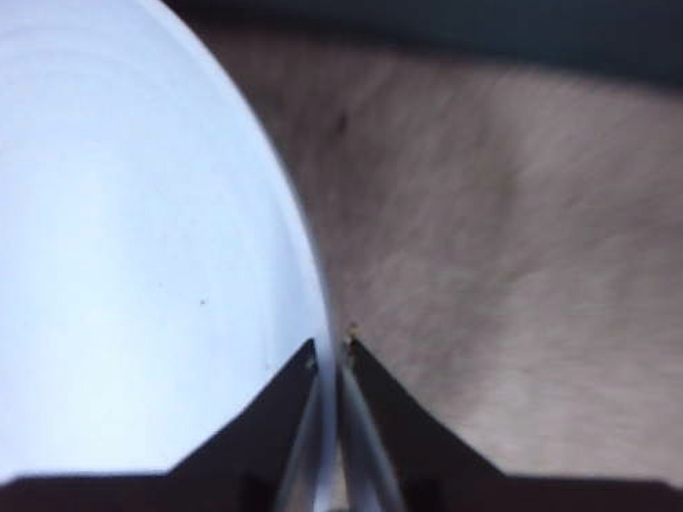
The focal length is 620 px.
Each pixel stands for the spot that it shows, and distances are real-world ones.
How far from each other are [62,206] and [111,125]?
0.030m

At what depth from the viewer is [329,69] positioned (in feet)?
0.666

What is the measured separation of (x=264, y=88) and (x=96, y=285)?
0.087 m

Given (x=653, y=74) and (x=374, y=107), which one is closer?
(x=653, y=74)

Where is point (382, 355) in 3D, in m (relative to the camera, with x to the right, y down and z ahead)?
(0.013, 0.032, 0.201)

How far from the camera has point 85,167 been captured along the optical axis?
167 millimetres

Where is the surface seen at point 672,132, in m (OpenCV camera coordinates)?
(0.093, -0.035, 0.175)

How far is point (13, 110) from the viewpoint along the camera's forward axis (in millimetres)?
168

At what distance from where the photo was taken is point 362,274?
0.202 meters

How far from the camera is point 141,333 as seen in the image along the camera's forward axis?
170mm

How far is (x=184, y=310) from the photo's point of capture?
16.4cm

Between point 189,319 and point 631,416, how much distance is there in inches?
5.03

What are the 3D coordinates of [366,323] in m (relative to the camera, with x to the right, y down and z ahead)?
(0.008, 0.022, 0.202)

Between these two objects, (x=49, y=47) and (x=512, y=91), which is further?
(x=512, y=91)

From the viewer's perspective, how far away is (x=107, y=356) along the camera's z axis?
17.6cm

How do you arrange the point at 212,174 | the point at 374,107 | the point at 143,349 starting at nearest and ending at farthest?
the point at 212,174, the point at 143,349, the point at 374,107

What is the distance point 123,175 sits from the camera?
6.41 inches

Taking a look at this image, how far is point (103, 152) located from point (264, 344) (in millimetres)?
67

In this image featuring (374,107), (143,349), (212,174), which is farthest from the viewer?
(374,107)

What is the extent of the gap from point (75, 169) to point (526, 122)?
0.131 metres

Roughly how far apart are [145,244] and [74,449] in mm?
67

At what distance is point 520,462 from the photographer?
0.190 meters
